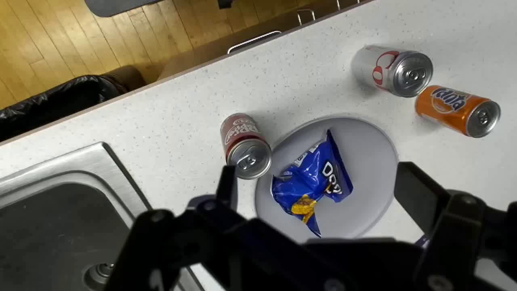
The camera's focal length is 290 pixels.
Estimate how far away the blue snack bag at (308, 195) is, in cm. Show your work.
Actual size ≈ 11.2 cm
Endpoints: (288, 213), (344, 166)
Apparent size = √((344 − 288)² + (213 − 166)²) = 73 px
Distance from the camera = focal length × actual size ÷ apparent size = 290 × 11.2 ÷ 73 = 44.5 cm
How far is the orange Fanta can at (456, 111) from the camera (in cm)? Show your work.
Actual size ≈ 5.5 cm
Endpoints: (452, 128), (462, 91)
Apparent size = √((462 − 452)² + (128 − 91)²) = 38 px
Distance from the camera = focal length × actual size ÷ apparent size = 290 × 5.5 ÷ 38 = 42.0 cm
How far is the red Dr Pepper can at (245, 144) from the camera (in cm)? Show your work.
Actual size ≈ 5.1 cm
Endpoints: (225, 157), (262, 135)
Apparent size = √((262 − 225)² + (157 − 135)²) = 43 px
Distance from the camera = focal length × actual size ÷ apparent size = 290 × 5.1 ÷ 43 = 34.4 cm
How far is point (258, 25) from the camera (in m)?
1.17
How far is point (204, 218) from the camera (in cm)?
10.6
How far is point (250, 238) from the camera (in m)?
0.09
